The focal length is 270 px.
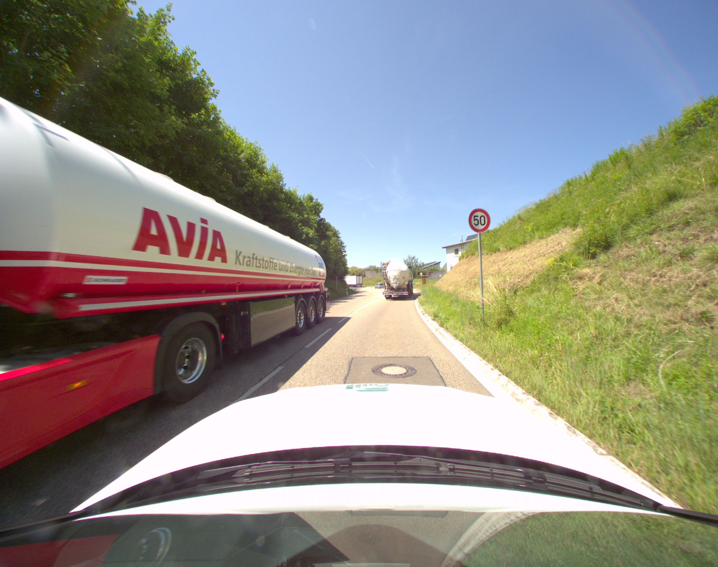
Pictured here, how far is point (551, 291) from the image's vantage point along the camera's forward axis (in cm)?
642

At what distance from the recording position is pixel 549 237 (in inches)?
446

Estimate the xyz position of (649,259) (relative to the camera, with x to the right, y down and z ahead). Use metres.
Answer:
(4.81, -0.37, 4.53)

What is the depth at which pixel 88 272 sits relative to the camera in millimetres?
2775

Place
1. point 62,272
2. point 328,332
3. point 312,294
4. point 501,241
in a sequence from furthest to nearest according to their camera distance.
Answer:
point 501,241 → point 312,294 → point 328,332 → point 62,272

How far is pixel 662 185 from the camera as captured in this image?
620cm

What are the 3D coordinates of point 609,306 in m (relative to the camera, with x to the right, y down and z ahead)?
(3.82, 0.38, 4.17)

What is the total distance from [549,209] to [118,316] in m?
18.5

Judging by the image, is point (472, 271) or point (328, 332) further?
point (472, 271)

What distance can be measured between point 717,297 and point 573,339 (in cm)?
146

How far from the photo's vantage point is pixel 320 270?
1113 centimetres

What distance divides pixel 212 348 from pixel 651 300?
6.57 m

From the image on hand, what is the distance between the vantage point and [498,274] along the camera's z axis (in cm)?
1178

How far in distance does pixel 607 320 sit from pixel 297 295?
6.95 meters

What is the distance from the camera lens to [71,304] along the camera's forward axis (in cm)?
331

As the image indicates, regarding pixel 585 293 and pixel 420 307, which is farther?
pixel 420 307

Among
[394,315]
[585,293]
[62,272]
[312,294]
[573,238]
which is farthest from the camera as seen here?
[394,315]

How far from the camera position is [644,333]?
3273 millimetres

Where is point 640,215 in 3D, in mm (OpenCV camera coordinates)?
(6261, -1477, 6081)

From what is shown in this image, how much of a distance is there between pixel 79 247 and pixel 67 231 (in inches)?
7.8

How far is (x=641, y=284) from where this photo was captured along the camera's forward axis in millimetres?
4281

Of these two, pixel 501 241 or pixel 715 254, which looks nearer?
pixel 715 254

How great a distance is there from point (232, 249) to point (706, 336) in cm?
622
